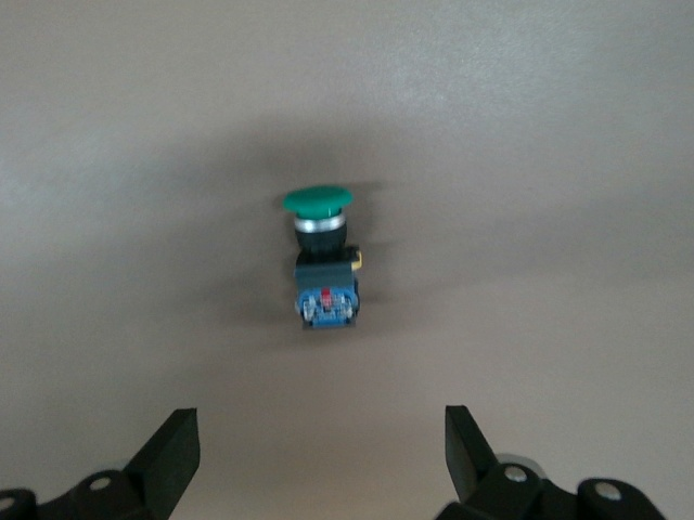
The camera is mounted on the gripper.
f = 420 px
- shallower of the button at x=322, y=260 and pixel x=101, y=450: the button at x=322, y=260
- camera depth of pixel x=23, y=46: 232 mm
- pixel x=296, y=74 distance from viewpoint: 230 mm
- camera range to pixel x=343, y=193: 240 mm
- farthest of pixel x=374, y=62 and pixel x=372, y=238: pixel x=372, y=238
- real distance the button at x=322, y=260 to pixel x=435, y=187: 79 mm
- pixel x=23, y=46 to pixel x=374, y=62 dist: 195 mm
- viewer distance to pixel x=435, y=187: 247 mm
